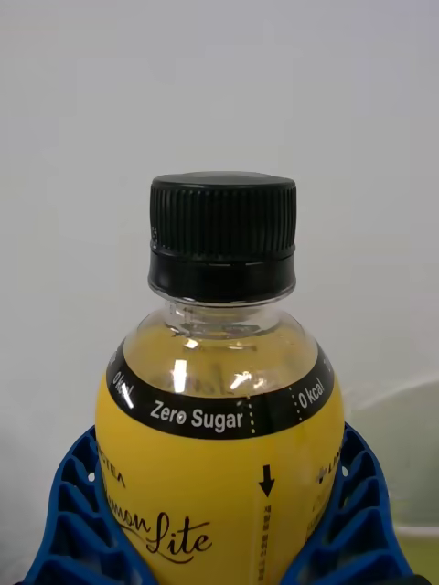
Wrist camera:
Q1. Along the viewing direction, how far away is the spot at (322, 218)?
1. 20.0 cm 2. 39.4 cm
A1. 2

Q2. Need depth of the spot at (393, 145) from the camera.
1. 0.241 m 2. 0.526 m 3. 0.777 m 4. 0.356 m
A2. 4

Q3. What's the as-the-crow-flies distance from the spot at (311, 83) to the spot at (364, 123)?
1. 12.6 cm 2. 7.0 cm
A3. 2

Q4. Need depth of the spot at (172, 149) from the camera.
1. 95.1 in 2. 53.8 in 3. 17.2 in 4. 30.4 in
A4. 3

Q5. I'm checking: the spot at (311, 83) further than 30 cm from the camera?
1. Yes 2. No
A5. 1

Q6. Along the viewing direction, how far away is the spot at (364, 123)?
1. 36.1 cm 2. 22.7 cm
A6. 1

